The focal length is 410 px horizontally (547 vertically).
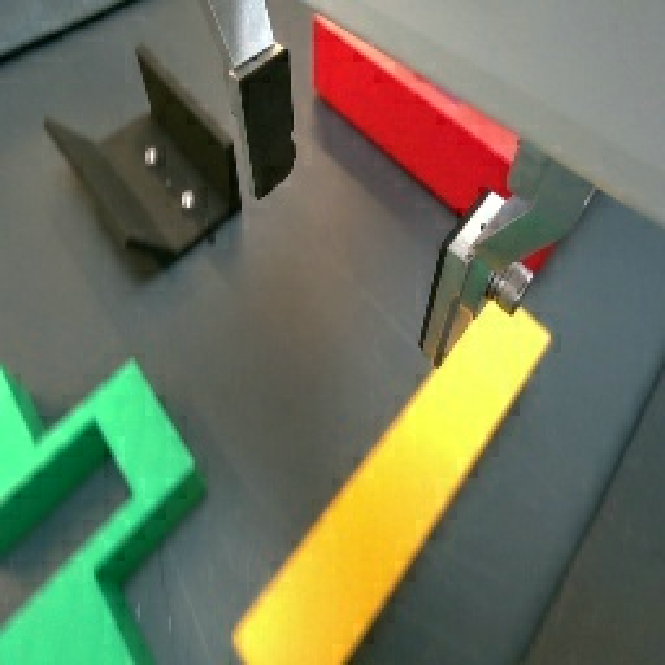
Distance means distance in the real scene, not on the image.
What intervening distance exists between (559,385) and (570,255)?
0.090m

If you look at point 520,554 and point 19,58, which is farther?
point 19,58

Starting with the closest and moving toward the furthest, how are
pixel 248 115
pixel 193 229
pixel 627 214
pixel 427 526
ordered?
pixel 248 115
pixel 427 526
pixel 193 229
pixel 627 214

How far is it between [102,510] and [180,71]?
310mm

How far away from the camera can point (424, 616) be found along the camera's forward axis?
0.201m

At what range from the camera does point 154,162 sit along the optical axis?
315 millimetres

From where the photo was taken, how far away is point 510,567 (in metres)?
0.212

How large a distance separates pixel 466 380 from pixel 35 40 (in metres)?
0.466

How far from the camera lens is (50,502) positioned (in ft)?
0.700

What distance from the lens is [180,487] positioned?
20.0 cm

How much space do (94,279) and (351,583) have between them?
23.0 cm

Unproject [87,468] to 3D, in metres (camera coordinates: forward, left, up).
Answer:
(0.222, 0.132, -0.057)

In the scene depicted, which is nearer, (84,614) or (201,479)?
(84,614)

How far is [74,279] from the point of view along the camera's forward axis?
0.920 ft

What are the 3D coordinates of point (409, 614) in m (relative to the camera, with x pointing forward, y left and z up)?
(0.202, -0.042, -0.106)

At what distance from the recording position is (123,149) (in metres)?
0.328

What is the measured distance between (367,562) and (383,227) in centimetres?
19.1

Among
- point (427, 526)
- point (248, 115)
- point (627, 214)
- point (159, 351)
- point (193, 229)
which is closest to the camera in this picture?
point (248, 115)

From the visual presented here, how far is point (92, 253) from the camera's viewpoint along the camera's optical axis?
29.0 centimetres

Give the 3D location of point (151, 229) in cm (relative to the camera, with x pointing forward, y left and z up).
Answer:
(28.2, 12.1, 5.4)

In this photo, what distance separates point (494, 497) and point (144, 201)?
11.17 inches

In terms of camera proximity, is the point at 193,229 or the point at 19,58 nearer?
the point at 193,229

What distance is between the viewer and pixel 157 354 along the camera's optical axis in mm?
258
